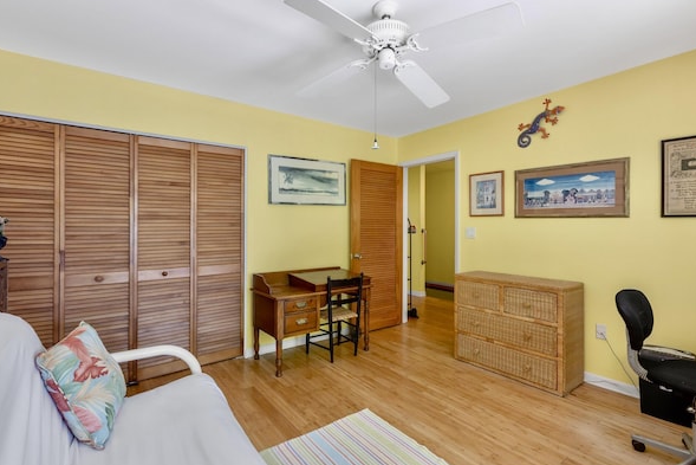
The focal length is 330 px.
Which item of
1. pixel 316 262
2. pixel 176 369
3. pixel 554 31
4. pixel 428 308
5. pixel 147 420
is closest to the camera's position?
pixel 147 420

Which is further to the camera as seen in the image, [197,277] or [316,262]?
[316,262]

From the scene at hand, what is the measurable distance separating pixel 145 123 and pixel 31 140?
0.75 meters

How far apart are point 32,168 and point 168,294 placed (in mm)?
1323

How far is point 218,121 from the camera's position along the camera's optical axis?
3.19m

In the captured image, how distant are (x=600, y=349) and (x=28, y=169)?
15.0ft

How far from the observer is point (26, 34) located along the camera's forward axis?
2152 millimetres

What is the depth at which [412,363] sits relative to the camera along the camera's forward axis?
318cm

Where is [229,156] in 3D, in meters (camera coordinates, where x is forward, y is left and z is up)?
(3.26, 1.15, 0.73)

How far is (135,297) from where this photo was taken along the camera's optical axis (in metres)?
2.80

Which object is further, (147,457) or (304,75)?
(304,75)

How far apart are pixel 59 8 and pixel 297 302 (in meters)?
2.50

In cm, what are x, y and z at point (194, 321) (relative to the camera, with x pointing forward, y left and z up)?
(308, 141, -81)

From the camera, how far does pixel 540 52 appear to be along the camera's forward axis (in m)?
2.29

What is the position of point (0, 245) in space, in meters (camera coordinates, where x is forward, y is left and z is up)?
(1.73, 1.78, -0.07)

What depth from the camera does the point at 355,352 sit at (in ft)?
11.1

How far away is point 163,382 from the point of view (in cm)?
283

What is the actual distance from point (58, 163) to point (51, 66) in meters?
0.70

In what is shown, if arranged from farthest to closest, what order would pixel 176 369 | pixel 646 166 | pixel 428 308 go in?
pixel 428 308 → pixel 176 369 → pixel 646 166

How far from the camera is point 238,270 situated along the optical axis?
3316 millimetres

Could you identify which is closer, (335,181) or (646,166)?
(646,166)

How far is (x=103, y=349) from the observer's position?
1.59 m

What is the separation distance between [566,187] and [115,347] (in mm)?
4025
